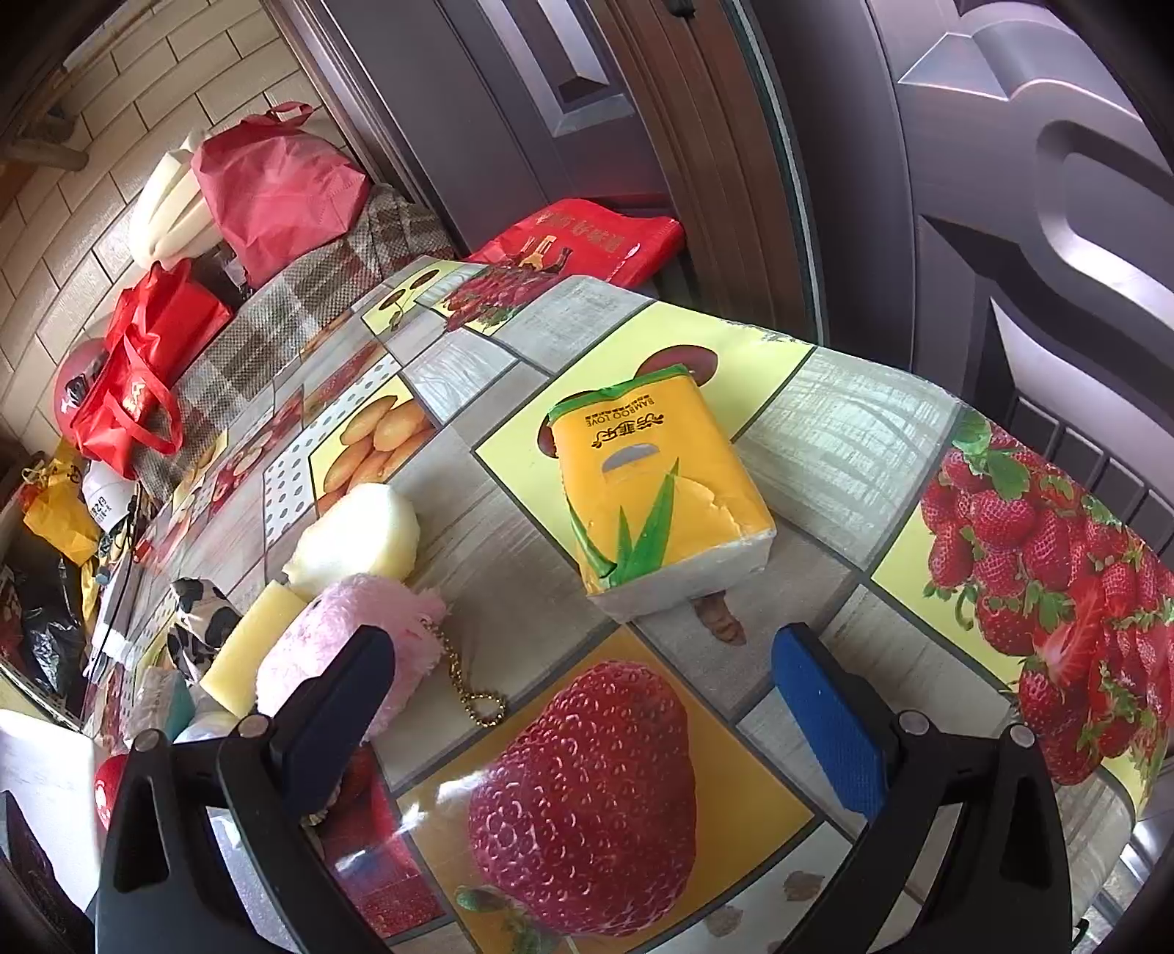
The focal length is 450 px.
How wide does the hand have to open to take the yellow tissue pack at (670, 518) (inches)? 2 inches
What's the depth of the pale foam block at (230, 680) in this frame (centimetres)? 12 centimetres
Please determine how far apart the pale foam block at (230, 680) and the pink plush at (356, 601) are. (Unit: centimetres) 8 centimetres
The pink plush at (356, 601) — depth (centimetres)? 12 centimetres
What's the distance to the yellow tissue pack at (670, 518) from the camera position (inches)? 4 inches
